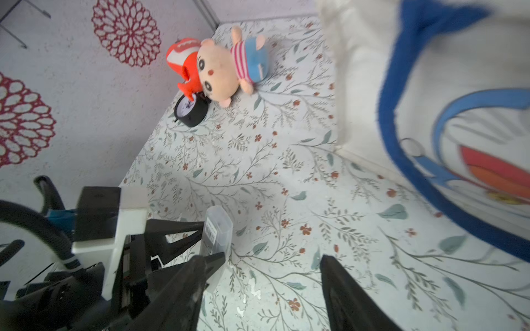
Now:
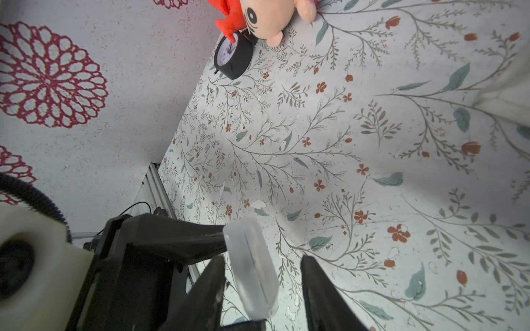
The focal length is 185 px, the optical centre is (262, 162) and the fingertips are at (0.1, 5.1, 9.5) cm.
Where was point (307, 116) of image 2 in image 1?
[249, 157]
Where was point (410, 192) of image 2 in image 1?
[310, 203]
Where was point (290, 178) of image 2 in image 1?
[238, 203]
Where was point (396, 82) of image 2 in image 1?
[299, 137]
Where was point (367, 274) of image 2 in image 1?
[290, 262]
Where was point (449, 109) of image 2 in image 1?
[325, 154]
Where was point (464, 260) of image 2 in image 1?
[336, 237]
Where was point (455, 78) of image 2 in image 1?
[326, 137]
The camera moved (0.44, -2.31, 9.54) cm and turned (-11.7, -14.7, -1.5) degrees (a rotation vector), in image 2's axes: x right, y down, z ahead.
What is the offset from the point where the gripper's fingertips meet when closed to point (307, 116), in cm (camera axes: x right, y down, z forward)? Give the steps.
Same point in image 1: (249, 157)
Lens distortion: small
Without the rotation = (249, 157) rotated by (11.7, 14.7, 1.5) degrees = (298, 118)
Parallax in x = 298 - 307 = -9 px, too small to triangulate
Estimated depth ≈ 28.1 cm
Right of the camera ≈ 6.8 cm
Down from the camera ≈ -6.4 cm
From the fingertips = (right, down, depth) - fingertips = (6.8, -6.4, 28.1) - (0.1, 5.1, 9.5) = (6.7, -11.5, 18.6) cm
Is that point where the fingertips would close? no
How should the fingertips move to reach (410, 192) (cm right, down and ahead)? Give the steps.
Same point in image 1: (310, 203)
Lens distortion: small
Without the rotation = (310, 203) rotated by (11.7, 14.7, 1.5) degrees = (363, 169)
Parallax in x = 363 - 410 = -47 px
Pixels from centre = 363 - 262 = 101 px
Depth = (focal length × move right - pixels from centre × move ahead) / parallax = (185 × 0.44 - 101 × 9.54) / (-47) = (81.4 - 963.54) / (-47) = -882.14 / (-47) = 18.8 cm
Right of the camera ≈ 15.0 cm
Down from the camera ≈ 2.9 cm
From the fingertips = (right, down, depth) - fingertips = (15.0, 2.9, 18.8) - (0.1, 5.1, 9.5) = (14.9, -2.2, 9.3) cm
Is that point where the fingertips would close? no
